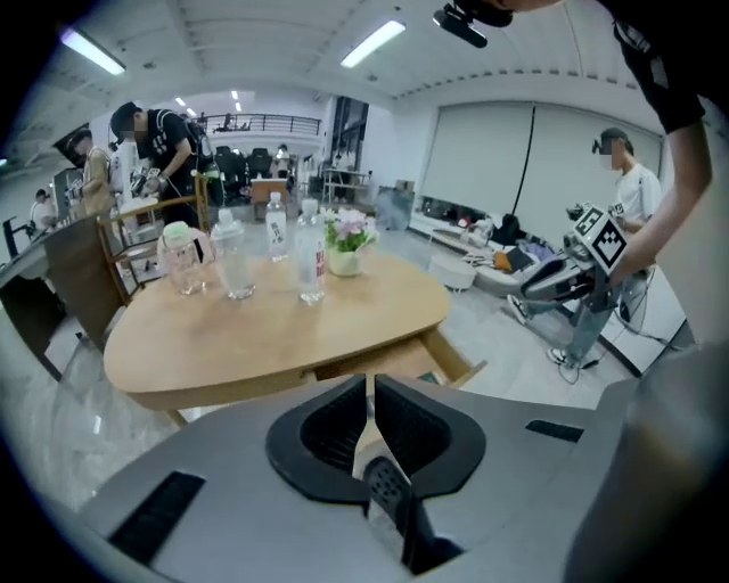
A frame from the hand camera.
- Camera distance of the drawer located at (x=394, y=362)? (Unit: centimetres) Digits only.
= 40.0
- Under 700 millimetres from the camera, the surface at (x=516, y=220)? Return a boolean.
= False
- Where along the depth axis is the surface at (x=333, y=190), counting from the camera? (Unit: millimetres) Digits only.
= 3812
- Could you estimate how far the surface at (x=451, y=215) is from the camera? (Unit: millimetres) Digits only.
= 2730
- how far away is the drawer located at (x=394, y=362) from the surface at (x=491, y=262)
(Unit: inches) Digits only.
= 75.3
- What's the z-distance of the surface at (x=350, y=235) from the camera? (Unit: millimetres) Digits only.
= 470
